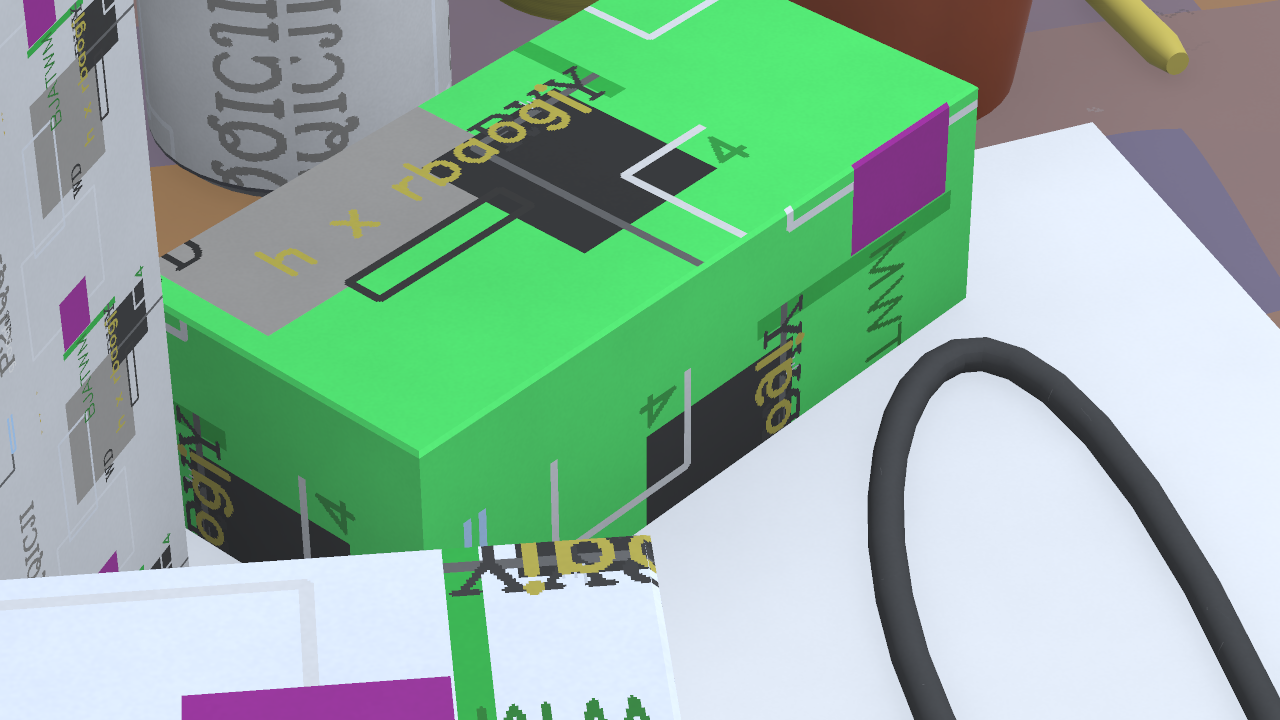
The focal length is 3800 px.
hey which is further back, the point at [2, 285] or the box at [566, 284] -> the box at [566, 284]
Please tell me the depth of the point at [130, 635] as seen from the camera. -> 15.1 inches
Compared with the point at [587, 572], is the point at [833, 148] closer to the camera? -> nope
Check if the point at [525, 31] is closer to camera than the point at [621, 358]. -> nope
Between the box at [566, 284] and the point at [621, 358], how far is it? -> 0.7 inches
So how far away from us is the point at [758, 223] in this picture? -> 27.7 inches
